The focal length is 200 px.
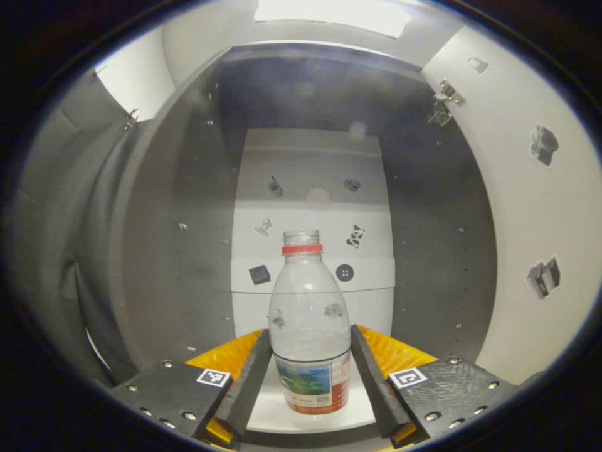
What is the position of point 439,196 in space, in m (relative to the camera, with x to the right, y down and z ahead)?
(0.230, -0.056, 0.272)

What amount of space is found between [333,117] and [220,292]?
0.50m

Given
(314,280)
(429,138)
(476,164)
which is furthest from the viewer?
(429,138)

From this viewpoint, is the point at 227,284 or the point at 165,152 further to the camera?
the point at 227,284

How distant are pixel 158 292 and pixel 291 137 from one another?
0.50 metres

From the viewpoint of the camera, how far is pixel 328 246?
0.42m

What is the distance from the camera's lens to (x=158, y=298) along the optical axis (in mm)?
133

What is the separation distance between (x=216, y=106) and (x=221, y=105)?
2.7cm

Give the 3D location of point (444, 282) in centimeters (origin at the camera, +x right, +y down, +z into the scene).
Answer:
(22.7, 10.3, 24.7)

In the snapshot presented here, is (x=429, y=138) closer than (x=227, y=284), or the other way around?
(x=429, y=138)

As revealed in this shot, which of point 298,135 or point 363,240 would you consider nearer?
point 363,240

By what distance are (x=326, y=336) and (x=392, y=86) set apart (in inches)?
17.24

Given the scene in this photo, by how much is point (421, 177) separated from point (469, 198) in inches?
5.32

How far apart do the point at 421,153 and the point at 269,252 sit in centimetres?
38.3

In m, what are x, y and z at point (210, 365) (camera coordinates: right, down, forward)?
(-0.055, 0.091, 0.081)

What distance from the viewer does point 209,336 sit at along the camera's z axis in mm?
230

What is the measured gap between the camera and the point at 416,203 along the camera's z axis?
1.127ft

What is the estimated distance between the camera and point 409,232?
1.197 feet

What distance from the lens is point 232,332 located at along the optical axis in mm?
352

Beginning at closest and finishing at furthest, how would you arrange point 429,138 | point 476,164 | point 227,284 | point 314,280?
1. point 314,280
2. point 476,164
3. point 429,138
4. point 227,284

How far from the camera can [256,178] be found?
0.45m

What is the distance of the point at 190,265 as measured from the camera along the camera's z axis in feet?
0.70

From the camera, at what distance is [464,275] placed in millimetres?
205
